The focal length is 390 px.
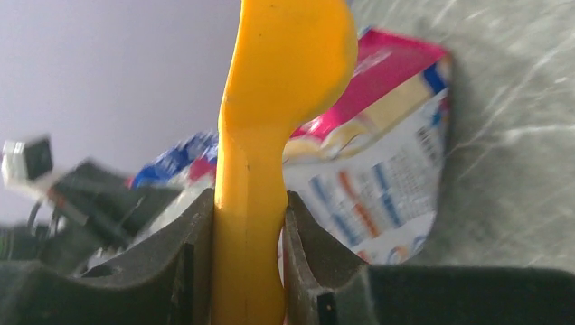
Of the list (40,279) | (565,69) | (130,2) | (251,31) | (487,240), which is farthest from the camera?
(130,2)

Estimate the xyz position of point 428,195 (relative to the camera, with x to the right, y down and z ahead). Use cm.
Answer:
(12.9, 3.0, 36.8)

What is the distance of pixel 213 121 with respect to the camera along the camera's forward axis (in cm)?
75.9

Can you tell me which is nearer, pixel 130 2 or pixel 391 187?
pixel 391 187

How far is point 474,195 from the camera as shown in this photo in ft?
1.321

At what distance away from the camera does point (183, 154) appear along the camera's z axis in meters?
0.390

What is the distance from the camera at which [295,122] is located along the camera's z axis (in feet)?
0.420

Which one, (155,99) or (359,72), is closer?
(359,72)

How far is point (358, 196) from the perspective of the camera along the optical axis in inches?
13.23

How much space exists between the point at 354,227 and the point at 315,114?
227 mm

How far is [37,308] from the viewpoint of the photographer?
1.35 inches

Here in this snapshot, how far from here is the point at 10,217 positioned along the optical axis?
2.472ft

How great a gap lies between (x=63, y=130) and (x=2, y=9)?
22.0 cm

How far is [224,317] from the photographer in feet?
0.358

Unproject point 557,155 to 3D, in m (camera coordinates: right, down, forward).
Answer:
(0.213, -0.006, 0.319)

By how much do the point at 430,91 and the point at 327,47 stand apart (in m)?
0.293

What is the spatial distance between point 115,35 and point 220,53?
0.175 metres

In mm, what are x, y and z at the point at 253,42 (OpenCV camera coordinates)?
(-11, -38, 123)

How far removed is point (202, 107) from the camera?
736 millimetres

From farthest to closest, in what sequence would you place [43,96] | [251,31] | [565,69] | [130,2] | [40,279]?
1. [43,96]
2. [130,2]
3. [565,69]
4. [251,31]
5. [40,279]

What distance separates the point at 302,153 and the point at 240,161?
197mm

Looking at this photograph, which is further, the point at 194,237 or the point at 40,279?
the point at 194,237

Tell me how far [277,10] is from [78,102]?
2.165 feet
